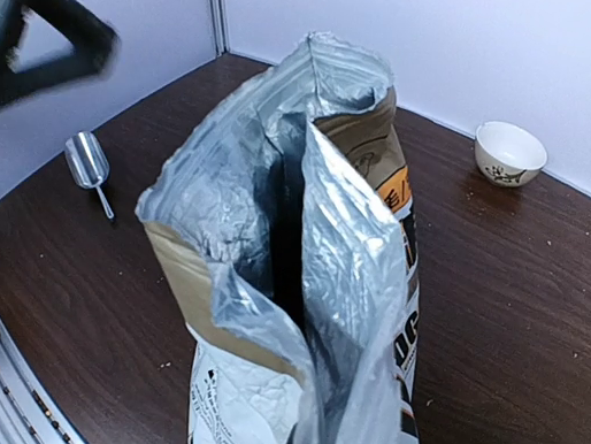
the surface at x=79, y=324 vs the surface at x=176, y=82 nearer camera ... surface at x=79, y=324
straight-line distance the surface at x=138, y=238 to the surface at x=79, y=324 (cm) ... 14
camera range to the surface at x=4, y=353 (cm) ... 37
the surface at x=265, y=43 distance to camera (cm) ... 83
